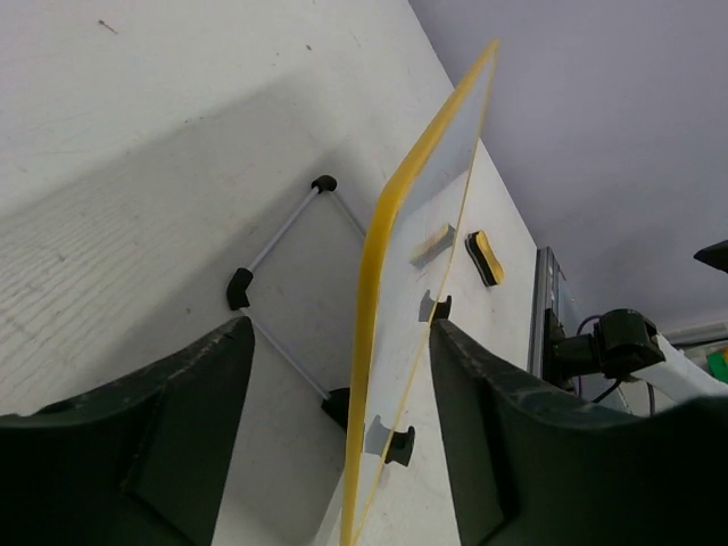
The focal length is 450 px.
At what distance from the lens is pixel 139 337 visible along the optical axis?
0.677 ft

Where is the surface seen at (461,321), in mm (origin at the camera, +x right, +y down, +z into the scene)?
(116, 48, 491)

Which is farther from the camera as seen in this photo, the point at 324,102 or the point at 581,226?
the point at 581,226

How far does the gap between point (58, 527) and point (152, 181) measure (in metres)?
0.208

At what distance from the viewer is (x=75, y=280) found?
19.1 cm

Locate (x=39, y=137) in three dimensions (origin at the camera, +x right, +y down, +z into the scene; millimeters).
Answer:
(-141, -63, 197)

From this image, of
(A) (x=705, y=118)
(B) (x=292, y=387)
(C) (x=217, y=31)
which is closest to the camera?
(B) (x=292, y=387)

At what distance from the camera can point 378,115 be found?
483 mm

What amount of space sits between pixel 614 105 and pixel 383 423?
746 millimetres

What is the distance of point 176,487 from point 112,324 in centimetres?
13.1

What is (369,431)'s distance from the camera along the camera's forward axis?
0.183 metres

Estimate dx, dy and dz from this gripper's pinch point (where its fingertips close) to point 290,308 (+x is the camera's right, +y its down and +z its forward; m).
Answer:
(-0.037, 0.004, 0.142)

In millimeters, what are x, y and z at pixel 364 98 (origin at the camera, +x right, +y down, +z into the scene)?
(10, -189, 470)

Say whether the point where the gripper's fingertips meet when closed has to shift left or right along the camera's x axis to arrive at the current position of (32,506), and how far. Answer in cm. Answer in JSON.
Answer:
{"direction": "left", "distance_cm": 3.6}

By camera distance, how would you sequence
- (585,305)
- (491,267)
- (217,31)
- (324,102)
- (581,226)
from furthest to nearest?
(585,305) → (581,226) → (491,267) → (324,102) → (217,31)

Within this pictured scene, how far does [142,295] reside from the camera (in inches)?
8.41

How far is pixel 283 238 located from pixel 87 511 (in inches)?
9.84

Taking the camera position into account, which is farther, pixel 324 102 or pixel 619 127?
pixel 619 127

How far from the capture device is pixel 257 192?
0.300m

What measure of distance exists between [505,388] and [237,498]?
0.601 ft

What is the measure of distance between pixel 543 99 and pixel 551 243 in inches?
11.51

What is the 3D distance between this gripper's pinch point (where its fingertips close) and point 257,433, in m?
0.125

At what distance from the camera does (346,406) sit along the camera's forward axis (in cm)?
28.9

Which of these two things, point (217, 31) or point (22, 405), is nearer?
point (22, 405)

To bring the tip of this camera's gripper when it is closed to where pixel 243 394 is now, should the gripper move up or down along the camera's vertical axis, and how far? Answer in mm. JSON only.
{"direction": "down", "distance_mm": 21}

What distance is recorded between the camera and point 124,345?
7.88 inches

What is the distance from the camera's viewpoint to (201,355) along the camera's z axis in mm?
107
